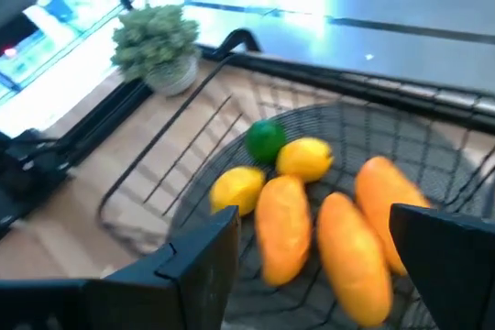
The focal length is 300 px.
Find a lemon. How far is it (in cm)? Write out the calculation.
Position in the image: (304, 159)
Edge pixels: (280, 150), (330, 166)
Span in pixels = √((330 - 280)² + (166 - 150)²) = 52 px
True span ≈ 6.0 cm
Distance = focal length · true span / span in pixels = 300 · 6.0 / 52 = 34.6 cm
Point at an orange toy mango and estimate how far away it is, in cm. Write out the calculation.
Position in the image: (349, 244)
Edge pixels: (323, 268), (381, 251)
Span in pixels = √((381 - 323)² + (268 - 251)²) = 60 px
True span ≈ 5.2 cm
Distance = focal length · true span / span in pixels = 300 · 5.2 / 60 = 26.0 cm
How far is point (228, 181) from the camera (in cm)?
33.7
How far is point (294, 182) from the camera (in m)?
0.319
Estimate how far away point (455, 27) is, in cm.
168.0
